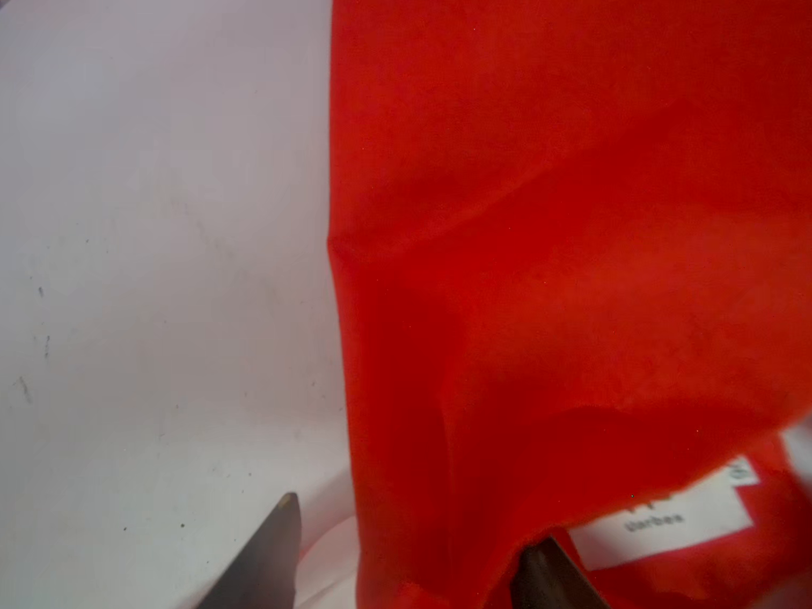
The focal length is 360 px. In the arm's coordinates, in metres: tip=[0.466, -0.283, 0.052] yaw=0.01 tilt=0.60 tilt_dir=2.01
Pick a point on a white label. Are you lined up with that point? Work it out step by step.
White label: pixel (703, 513)
Spot straight below the gripper: (419, 473)
Error right in the picture ≈ 0.081 m
Error up in the picture ≈ -0.001 m
Picture right, in the arm's axes = (cos(yaw), sin(yaw)) = (cos(0.01), sin(0.01)) = (1.000, 0.010)
Picture up, in the arm's axes = (-sin(yaw), cos(yaw)) = (-0.010, 1.000)
Move = error right · picture right + error up · picture up = 0.081 · (1.000, 0.010) + (-0.001) · (-0.010, 1.000) = (0.081, 0.000) m
Goal = tip + move = (0.466, -0.283) + (0.081, 0.000) = (0.547, -0.283) m
Distance to move = √(0.081² + 0.000²) = 0.081 m
Lined up (within 0.02 m)? 0.081 ≥ 0.02, so no
